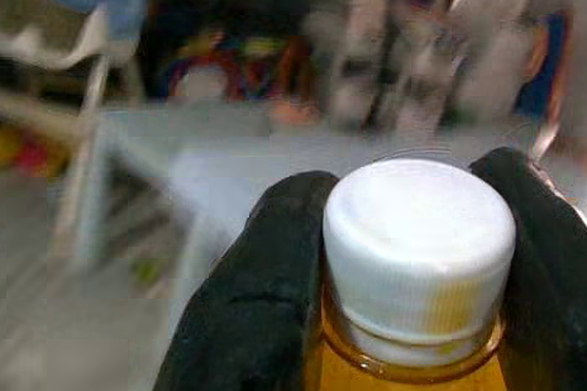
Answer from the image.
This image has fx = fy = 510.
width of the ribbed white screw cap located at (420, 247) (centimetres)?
The ribbed white screw cap located at (420, 247) is approximately 2.4 centimetres in width.

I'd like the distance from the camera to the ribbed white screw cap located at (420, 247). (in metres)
In camera coordinates, the ribbed white screw cap located at (420, 247) has a depth of 0.065 metres.

